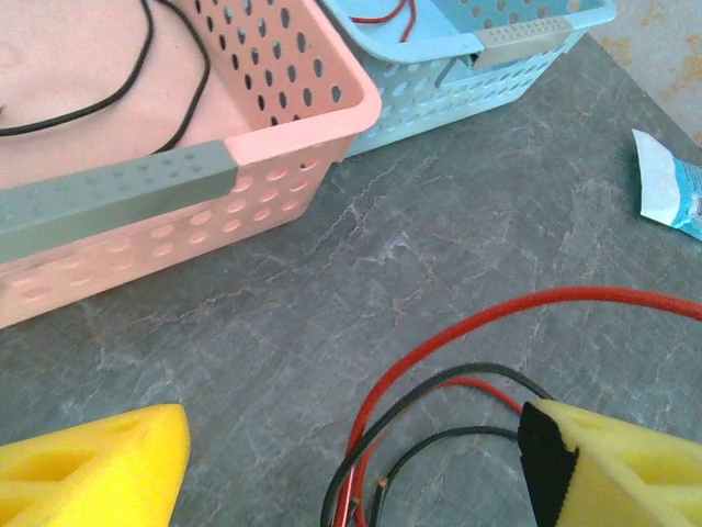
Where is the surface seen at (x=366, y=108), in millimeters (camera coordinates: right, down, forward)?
(7, -55, 152)

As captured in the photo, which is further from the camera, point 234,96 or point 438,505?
point 234,96

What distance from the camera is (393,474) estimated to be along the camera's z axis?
0.581ft

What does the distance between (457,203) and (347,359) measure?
0.12 meters

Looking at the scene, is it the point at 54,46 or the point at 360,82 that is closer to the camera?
the point at 360,82

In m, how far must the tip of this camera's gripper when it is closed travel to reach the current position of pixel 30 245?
0.09

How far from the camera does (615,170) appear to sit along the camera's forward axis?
0.33 metres

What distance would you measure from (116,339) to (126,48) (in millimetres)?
162

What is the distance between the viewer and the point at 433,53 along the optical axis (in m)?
0.18

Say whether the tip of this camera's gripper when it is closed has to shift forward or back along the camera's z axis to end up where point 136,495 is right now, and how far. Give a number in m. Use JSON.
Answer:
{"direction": "back", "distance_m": 0.019}

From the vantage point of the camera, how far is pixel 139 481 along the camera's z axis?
0.249 feet

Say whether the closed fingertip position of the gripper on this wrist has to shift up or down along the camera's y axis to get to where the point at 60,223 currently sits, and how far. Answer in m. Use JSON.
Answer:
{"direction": "up", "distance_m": 0.045}

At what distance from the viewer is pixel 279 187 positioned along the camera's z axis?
175mm

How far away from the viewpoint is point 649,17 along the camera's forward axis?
1.448ft

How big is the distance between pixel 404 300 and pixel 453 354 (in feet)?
0.12

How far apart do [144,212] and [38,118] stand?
13.0 cm

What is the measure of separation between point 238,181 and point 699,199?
1.130 ft

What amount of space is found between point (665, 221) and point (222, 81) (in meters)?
0.32

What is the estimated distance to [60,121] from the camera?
7.64 inches

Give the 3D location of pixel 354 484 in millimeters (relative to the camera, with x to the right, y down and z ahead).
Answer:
(4, 89, 173)

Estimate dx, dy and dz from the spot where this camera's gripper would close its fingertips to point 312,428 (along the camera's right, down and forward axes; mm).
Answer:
(-15, 33, 85)

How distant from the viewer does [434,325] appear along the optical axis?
8.63 inches

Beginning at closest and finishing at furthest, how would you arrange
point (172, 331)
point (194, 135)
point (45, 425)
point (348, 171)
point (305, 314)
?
1. point (45, 425)
2. point (172, 331)
3. point (305, 314)
4. point (194, 135)
5. point (348, 171)

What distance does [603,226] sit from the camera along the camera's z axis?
29.8cm

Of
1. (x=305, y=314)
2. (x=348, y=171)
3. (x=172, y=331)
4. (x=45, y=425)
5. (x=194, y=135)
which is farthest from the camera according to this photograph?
(x=348, y=171)

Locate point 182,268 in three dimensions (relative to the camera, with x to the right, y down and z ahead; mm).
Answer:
(-73, 2, 191)

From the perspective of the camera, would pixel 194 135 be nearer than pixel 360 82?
No
